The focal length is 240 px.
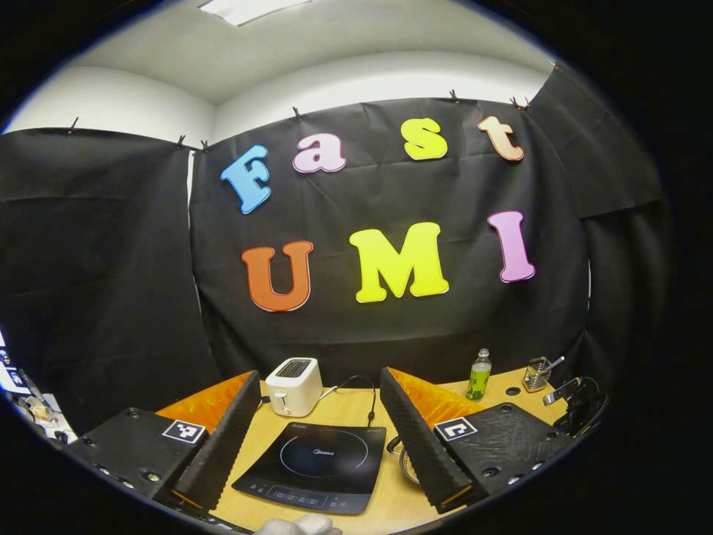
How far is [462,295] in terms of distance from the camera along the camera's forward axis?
0.801 metres

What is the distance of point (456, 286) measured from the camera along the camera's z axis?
80.4cm

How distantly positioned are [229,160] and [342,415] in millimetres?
1275

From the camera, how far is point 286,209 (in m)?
0.884

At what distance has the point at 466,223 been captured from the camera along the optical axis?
789 millimetres

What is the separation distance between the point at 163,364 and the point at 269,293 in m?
0.597

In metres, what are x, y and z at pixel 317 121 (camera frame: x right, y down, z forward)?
(-0.144, -0.729, 0.851)

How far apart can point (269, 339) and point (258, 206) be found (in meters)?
0.627

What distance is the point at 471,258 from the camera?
0.794 m

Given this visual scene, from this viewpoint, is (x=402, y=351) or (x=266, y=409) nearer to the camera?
(x=266, y=409)

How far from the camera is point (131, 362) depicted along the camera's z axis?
1.733 ft

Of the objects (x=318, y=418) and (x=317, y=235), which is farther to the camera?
(x=317, y=235)

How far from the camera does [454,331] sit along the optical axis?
80.0 cm

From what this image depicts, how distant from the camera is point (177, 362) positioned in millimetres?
719

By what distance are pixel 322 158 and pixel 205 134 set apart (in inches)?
45.61

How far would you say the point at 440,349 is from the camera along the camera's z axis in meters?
0.804

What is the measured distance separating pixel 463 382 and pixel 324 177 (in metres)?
1.005

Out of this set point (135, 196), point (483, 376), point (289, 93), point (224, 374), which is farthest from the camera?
point (289, 93)

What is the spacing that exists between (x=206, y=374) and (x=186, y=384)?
0.120 meters

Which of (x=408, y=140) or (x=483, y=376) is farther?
(x=408, y=140)

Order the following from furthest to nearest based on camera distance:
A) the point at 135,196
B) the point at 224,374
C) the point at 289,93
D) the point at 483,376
the point at 289,93 → the point at 224,374 → the point at 135,196 → the point at 483,376

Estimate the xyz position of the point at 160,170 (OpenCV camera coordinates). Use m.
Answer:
(-0.910, -0.546, 0.758)

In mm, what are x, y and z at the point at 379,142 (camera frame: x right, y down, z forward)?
(109, -557, 818)
